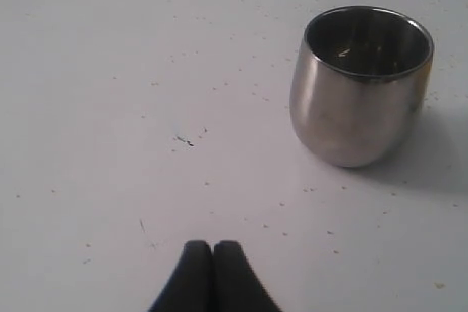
the small steel cup at (363, 64) z-depth: 30cm
the small steel cup at (363, 64) width: 7cm
